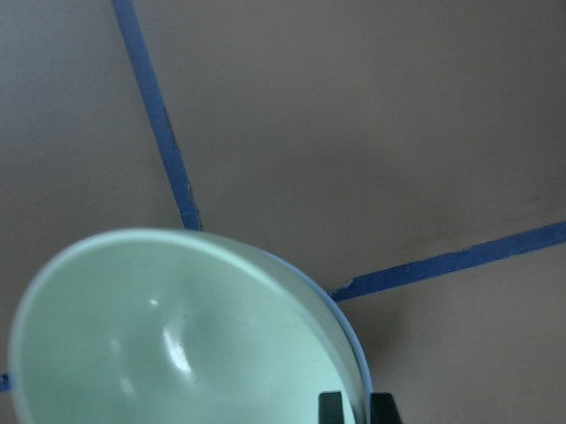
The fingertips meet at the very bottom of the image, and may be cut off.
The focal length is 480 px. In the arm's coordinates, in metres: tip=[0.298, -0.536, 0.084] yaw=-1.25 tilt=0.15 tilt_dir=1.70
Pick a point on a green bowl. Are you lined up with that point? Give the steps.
Green bowl: pixel (175, 353)
Where the gripper would land: (365, 364)
Gap right in the picture ≈ -0.073 m
Gap up in the picture ≈ 0.016 m
Picture right, in the arm's axes = (cos(yaw), sin(yaw)) = (cos(-1.25), sin(-1.25)) = (0.315, -0.949)
Picture up, in the arm's axes = (-sin(yaw), cos(yaw)) = (0.949, 0.315)
Move = gap right × picture right + gap up × picture up = -0.073 × (0.315, -0.949) + 0.016 × (0.949, 0.315) = (-0.008, 0.074) m
Goal = tip + move = (0.298, -0.536) + (-0.008, 0.074) = (0.290, -0.462) m
Length of the move = √((-0.008)² + 0.074²) = 0.074 m
Lined up (within 0.02 m)? 0.074 ≥ 0.02, so no
